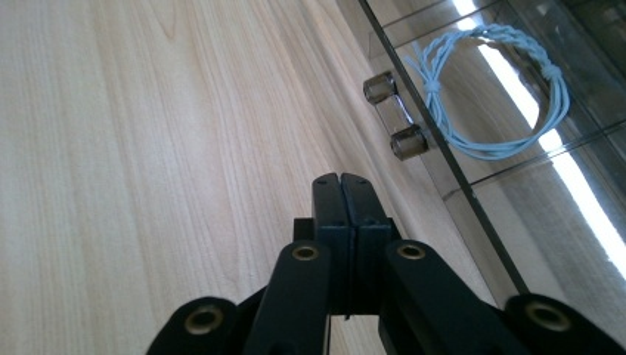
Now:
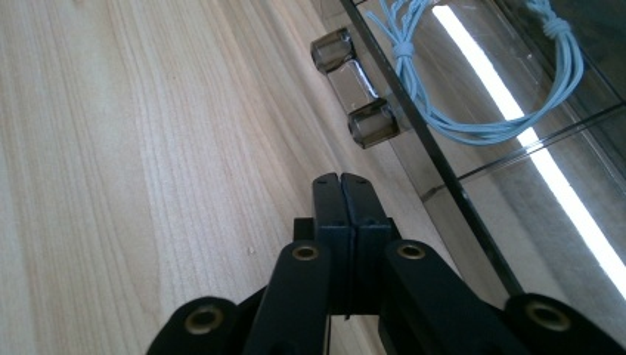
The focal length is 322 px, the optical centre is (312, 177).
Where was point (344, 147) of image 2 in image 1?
[381, 157]
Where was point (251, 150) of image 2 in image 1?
[307, 157]
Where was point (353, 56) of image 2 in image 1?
[395, 93]
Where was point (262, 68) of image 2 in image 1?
[315, 92]
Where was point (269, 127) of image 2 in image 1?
[321, 140]
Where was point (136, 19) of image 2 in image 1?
[215, 51]
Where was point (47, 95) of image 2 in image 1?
[149, 110]
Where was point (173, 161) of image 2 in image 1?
[246, 165]
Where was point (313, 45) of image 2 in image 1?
[366, 83]
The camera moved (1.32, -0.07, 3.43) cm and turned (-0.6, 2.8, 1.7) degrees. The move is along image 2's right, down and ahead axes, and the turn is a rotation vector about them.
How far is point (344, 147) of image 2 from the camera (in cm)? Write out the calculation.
Same point in image 1: (381, 157)
Lens distortion: small
Without the rotation = (381, 157) rotated by (0.6, -2.8, -1.7) degrees = (364, 152)
Parallax in x = 364 - 344 = 20 px
Pixels from centre = 364 - 312 = 52 px
Depth = (focal length * move right - pixels from centre * move ahead) / parallax = (322 * 1.32 - 52 * 3.43) / 20 = (425.04 - 178.36) / 20 = 246.68 / 20 = 12.3 cm
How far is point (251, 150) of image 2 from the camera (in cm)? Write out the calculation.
Same point in image 1: (307, 157)
Lens distortion: small
Without the rotation = (307, 157) rotated by (0.6, -2.8, -1.7) degrees = (291, 154)
Parallax in x = 291 - 251 = 40 px
Pixels from centre = 291 - 312 = -21 px
Depth = (focal length * move right - pixels from centre * move ahead) / parallax = (322 * 1.32 - (-21) * 3.43) / 40 = (425.04 - (-72.03)) / 40 = 497.07 / 40 = 12.4 cm
